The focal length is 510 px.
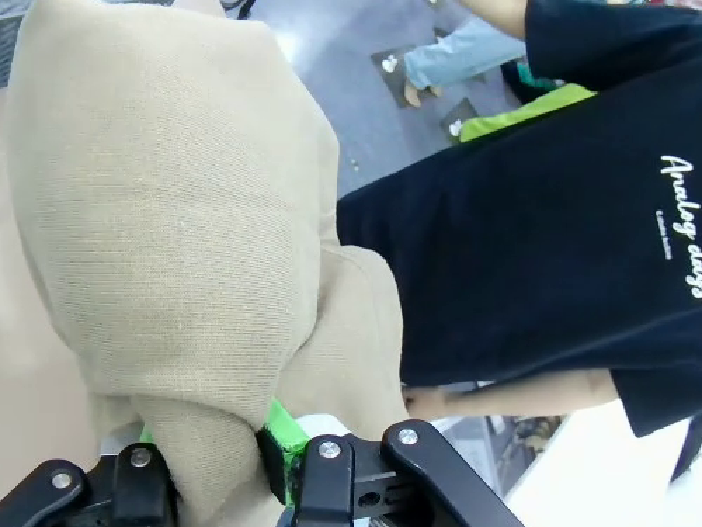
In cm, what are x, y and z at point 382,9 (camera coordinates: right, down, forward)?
(16.3, -118.7, 217.1)

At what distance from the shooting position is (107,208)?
0.352 feet

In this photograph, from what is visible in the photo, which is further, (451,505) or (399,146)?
(399,146)

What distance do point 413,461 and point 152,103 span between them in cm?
9.9

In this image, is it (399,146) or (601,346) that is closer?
(601,346)

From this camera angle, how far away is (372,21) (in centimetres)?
210.1

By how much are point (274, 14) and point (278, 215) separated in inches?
74.30

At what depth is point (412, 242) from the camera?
613mm

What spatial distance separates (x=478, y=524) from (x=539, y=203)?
46.6cm

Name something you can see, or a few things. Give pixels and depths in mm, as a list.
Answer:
- black printed T-shirt (567, 200): 478 mm

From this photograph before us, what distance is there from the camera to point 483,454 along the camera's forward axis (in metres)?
1.74

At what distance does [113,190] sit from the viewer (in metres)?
0.11

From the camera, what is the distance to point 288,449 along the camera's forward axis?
10.7 centimetres

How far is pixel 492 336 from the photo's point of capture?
0.54 m

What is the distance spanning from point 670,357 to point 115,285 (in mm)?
502

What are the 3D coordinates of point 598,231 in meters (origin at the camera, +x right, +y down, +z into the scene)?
(0.243, -0.032, 0.456)

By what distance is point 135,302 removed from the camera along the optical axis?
108mm

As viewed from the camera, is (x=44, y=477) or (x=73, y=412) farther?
(x=73, y=412)
